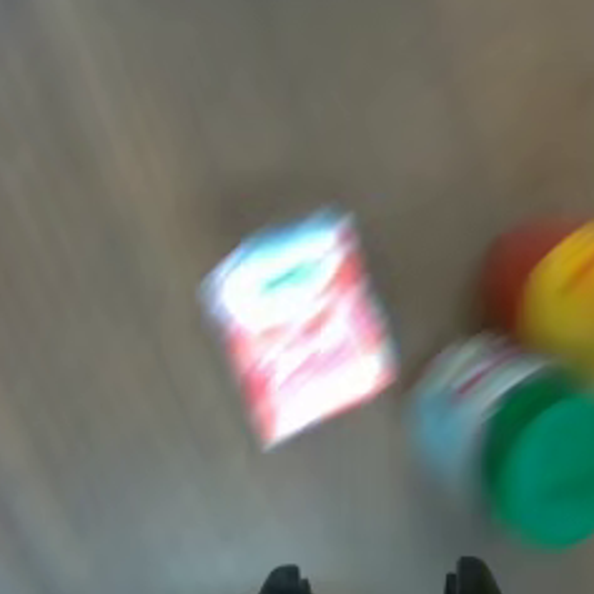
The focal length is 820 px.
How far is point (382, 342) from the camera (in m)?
0.359
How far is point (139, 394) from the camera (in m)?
0.316
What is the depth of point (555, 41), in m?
0.365
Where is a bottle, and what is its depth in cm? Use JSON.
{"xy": [527, 437], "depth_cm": 30.2}
